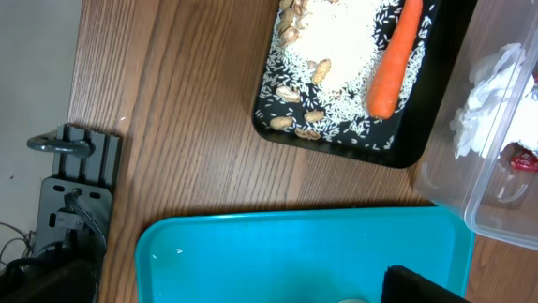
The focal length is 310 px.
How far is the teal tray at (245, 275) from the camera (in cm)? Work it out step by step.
True span ≈ 41.5 cm
Opposite edges: (138, 280), (468, 267)
Span in pixels = sqrt((468 - 138)^2 + (280 - 267)^2) = 330 px
Depth = focal length * true span / span in pixels = 310 * 41.5 / 330 = 39.0 cm
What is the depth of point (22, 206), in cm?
113.2
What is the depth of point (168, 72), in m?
0.314
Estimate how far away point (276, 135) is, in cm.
33.4
